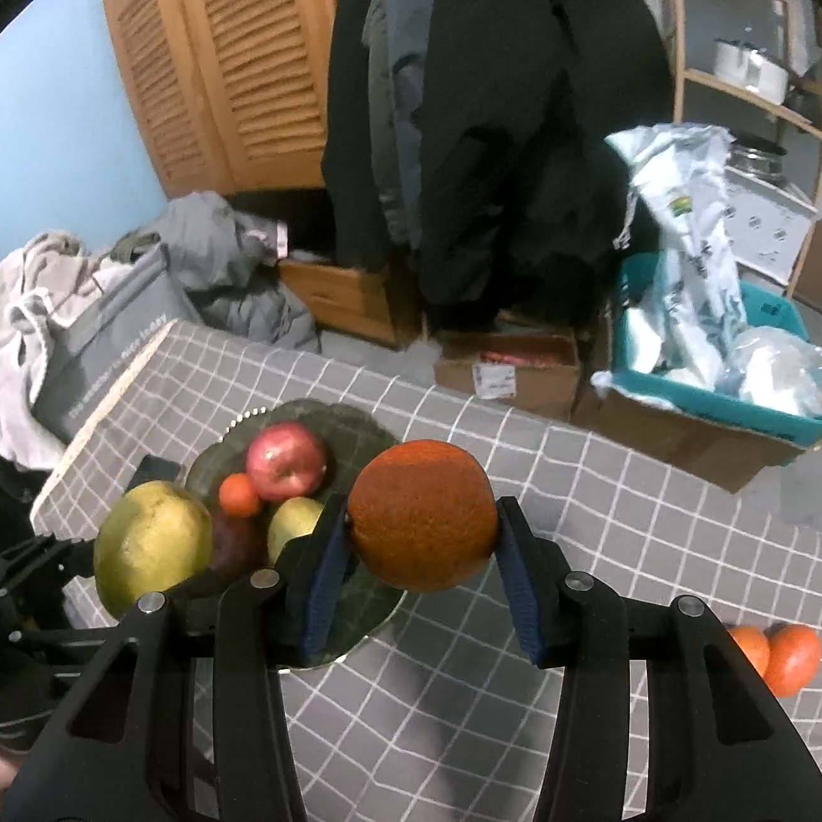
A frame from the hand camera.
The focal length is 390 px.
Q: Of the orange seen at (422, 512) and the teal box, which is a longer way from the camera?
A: The teal box.
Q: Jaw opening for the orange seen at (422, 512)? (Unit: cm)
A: 4 cm.
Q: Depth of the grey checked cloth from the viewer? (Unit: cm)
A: 20 cm.
